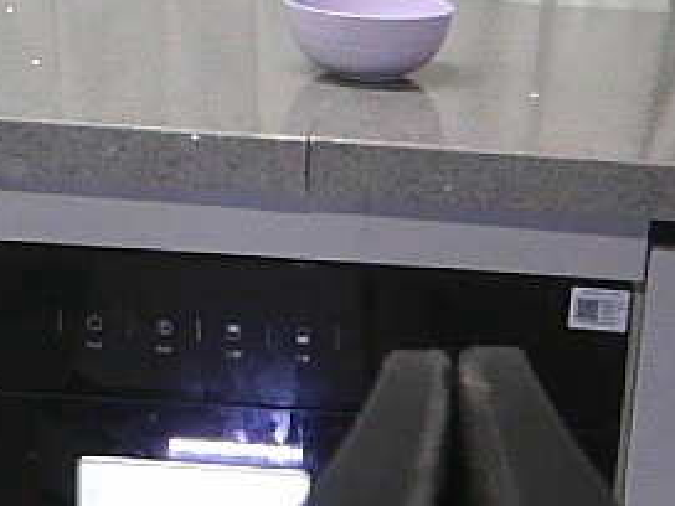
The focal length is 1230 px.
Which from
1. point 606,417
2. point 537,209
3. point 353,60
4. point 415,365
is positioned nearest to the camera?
point 415,365

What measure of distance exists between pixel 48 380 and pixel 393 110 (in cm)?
30.4

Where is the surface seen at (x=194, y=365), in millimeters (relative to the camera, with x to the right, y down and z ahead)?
(-97, 77, 885)

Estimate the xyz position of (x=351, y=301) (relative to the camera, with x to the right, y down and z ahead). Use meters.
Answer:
(0.010, 0.033, 0.854)

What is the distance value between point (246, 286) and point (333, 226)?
2.97 inches

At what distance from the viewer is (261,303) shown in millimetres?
862

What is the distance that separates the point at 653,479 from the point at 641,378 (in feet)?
0.257

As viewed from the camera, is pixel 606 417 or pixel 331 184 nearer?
pixel 331 184

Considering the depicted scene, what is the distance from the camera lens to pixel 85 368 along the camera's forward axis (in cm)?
89.5

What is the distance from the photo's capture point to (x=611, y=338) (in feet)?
2.761

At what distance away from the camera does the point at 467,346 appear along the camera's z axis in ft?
2.811

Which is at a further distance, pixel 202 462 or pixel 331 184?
pixel 202 462

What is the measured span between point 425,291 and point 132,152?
0.702 feet

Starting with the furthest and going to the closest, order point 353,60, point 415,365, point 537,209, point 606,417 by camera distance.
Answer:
point 353,60
point 606,417
point 537,209
point 415,365

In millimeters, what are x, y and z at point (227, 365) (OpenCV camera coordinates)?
(-75, 77, 882)

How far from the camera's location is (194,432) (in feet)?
2.966

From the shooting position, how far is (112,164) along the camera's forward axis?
820 mm

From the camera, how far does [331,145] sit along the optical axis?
79.9cm

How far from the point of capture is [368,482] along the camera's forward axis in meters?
0.093

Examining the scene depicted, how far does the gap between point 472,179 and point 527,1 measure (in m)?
0.654

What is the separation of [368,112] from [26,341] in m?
0.282

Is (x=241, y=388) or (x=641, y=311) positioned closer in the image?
(x=641, y=311)

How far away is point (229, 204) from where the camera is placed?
0.832 m
